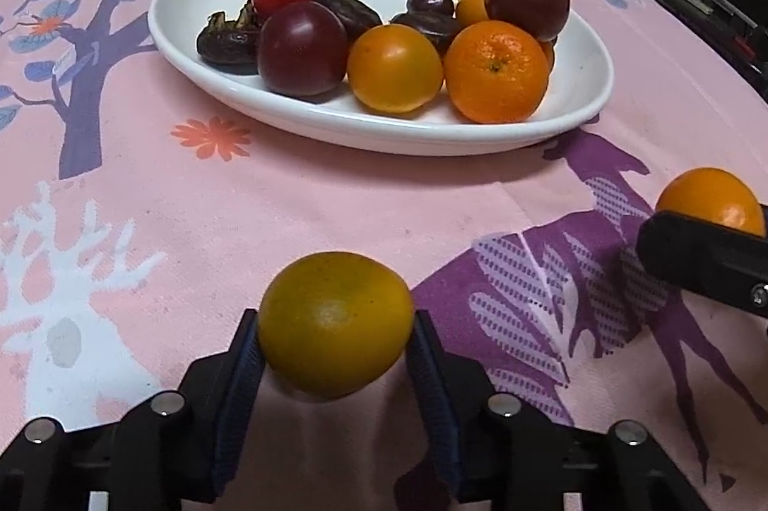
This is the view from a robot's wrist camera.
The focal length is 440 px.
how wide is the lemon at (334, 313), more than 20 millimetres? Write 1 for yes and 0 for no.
1
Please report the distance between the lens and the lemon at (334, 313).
That's 9.8 centimetres.
